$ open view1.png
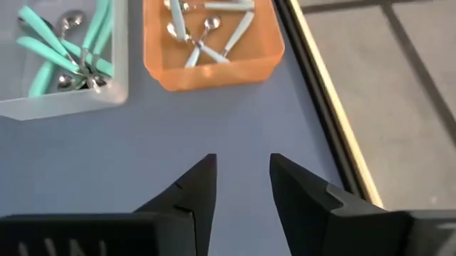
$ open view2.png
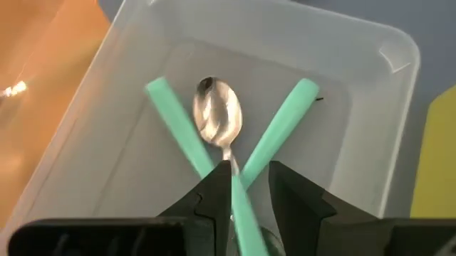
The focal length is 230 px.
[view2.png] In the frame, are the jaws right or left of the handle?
Left
